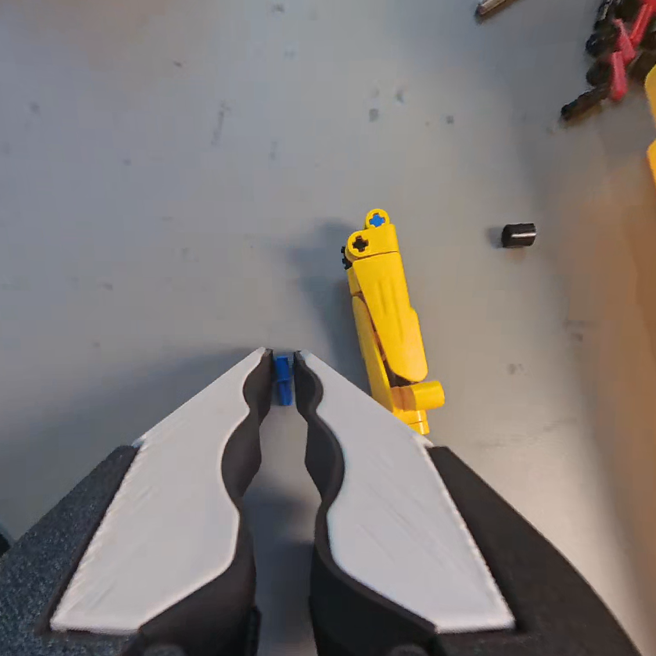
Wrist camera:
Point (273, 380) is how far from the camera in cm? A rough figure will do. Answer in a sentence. The distance from the camera to point (273, 380) comes out to 15 centimetres.
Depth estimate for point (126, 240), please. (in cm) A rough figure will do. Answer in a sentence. The camera sees point (126, 240) at a depth of 16 centimetres.
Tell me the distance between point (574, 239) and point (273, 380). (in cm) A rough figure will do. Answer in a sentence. A string stretched from point (574, 239) to point (273, 380) would measure 11 centimetres.
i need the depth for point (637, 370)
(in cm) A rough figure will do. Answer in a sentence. The depth of point (637, 370) is 16 centimetres.
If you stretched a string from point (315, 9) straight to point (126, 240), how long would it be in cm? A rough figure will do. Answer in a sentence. The real-world distance between point (315, 9) and point (126, 240) is approximately 11 centimetres.
